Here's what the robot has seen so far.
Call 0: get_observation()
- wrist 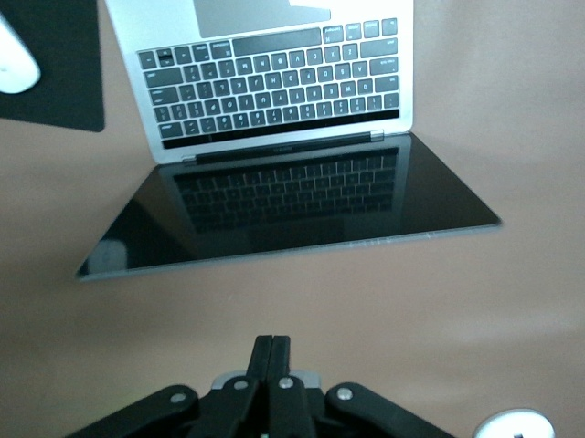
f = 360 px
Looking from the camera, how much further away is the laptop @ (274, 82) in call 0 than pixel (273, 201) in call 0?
by 6.9 cm
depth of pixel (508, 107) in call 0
It's 40.0 cm away.
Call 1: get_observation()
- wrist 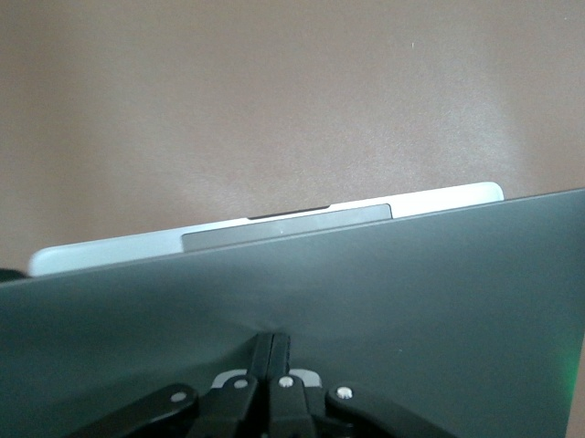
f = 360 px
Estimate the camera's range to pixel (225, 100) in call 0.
Somewhere near 38.6 cm.
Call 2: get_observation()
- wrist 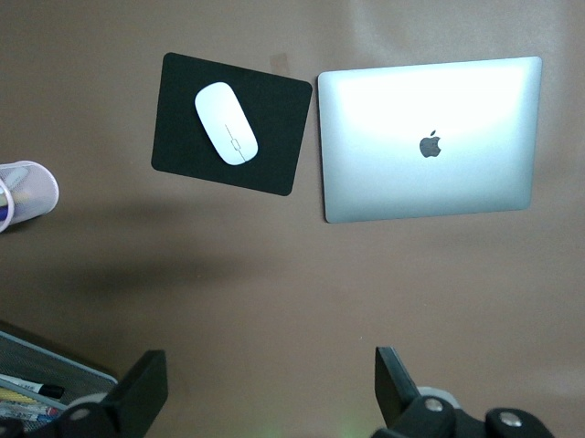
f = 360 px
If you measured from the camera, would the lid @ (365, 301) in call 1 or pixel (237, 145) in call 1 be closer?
The lid @ (365, 301) in call 1.
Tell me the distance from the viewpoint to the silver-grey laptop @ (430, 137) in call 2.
About 49.5 cm.
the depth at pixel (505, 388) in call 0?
Estimated at 58.9 cm.
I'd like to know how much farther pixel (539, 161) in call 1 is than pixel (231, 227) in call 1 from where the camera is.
It's 3.6 cm farther away.
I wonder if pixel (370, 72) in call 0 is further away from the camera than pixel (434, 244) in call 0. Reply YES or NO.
NO
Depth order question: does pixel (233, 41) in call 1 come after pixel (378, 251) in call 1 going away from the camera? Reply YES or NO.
YES
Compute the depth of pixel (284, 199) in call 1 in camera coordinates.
I'd estimate 23.1 cm.
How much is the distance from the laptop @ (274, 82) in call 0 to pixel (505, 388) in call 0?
Close to 60.7 cm.
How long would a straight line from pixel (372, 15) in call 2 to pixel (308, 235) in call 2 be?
They're about 31.1 cm apart.
